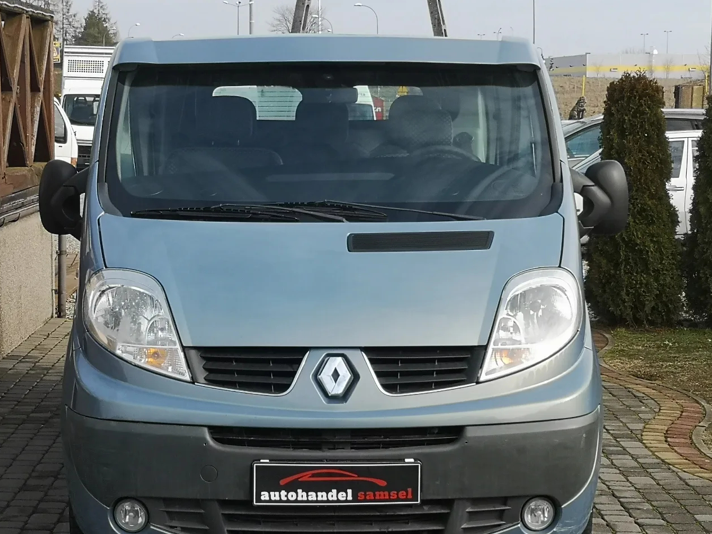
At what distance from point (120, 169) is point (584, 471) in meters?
2.16

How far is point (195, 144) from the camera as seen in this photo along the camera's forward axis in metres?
5.93

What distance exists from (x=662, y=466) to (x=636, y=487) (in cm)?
50

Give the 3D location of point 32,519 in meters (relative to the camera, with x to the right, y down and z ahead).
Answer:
(-1.43, 1.11, 6.50)

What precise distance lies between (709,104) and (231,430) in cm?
867

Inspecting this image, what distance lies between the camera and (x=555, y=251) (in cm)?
543

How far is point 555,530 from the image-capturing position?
5221 millimetres

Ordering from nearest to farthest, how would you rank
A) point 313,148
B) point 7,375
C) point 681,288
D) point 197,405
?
point 197,405 → point 313,148 → point 7,375 → point 681,288

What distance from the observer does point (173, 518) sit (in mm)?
5108

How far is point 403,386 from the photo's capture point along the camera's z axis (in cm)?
504

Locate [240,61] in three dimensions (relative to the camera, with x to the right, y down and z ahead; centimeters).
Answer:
(-47, -83, 602)

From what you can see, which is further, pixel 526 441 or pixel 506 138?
pixel 506 138

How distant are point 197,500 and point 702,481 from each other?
3.23m

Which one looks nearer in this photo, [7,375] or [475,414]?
[475,414]

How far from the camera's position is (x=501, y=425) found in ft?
16.5

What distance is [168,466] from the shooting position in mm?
4981

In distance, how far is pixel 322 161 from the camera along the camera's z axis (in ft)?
19.4

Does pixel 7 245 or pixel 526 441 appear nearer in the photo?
pixel 526 441

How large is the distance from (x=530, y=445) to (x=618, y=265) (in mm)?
7765

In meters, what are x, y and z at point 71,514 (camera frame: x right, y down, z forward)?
(-1.05, 0.91, 5.43)

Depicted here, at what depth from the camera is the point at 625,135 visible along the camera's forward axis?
1263cm

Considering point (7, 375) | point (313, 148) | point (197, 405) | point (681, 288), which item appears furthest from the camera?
point (681, 288)

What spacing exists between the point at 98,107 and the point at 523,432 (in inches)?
84.9
